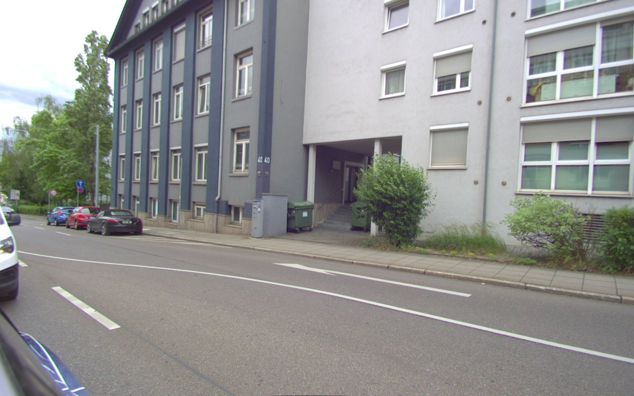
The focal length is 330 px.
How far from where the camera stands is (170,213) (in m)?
21.4

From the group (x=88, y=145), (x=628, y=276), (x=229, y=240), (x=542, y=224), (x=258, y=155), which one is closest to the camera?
(x=628, y=276)

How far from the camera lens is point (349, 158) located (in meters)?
20.3

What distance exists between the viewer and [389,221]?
34.9 feet

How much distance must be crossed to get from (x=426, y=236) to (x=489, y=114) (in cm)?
472

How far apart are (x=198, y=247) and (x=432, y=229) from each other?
901 cm

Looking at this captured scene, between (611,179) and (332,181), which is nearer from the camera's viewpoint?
(611,179)

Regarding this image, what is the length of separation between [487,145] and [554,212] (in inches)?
151

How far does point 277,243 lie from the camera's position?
1297cm

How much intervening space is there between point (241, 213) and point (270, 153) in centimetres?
350

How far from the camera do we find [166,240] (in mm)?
15348

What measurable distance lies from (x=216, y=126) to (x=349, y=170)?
331 inches

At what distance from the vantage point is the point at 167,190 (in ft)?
70.3

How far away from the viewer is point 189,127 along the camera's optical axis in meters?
19.4

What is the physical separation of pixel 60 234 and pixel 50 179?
2882cm

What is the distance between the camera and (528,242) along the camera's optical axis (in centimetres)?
1045

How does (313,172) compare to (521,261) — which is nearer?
(521,261)

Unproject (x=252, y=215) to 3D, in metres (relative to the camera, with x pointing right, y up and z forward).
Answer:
(-2.77, -0.86, 15.37)

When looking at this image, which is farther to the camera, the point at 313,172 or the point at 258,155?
the point at 313,172

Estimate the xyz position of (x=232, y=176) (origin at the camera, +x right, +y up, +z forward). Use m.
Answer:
(-4.01, 1.00, 16.66)

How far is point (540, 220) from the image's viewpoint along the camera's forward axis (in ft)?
27.1

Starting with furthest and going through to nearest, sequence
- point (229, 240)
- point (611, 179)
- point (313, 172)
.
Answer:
1. point (313, 172)
2. point (229, 240)
3. point (611, 179)

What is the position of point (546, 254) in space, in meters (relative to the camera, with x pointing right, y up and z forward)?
(6.55, -1.56, 9.20)
